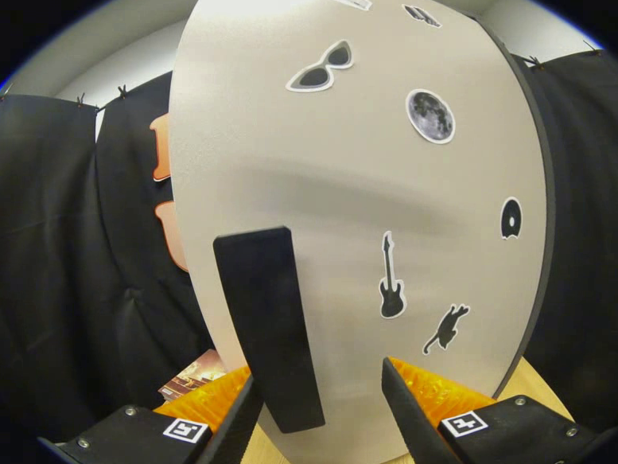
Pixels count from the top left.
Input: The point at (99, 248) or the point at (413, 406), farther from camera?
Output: point at (99, 248)
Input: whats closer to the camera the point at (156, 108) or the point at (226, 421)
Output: point at (226, 421)
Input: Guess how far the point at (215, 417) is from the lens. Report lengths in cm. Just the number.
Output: 7.5
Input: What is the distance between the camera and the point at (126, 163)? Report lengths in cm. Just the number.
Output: 64.8
